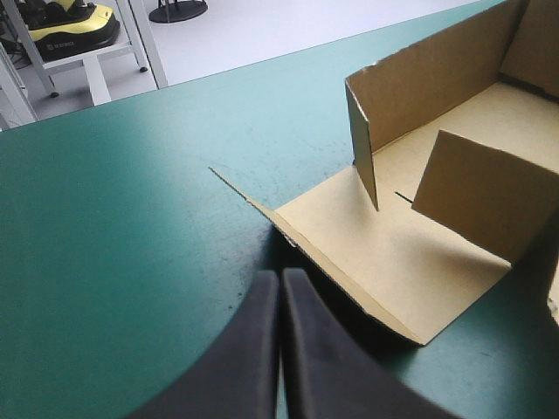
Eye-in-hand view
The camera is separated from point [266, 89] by 62.9 centimeters.
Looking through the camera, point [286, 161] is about 48.6 centimeters away.
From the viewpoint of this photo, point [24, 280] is 38.4 centimeters away.
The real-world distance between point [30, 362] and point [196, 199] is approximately 20.0 centimeters.
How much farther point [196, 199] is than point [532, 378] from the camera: 17.1 centimeters.
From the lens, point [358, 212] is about 40.3 centimeters away.
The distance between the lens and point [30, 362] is 32.1 centimeters.
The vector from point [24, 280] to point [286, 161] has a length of 27.7 centimeters.
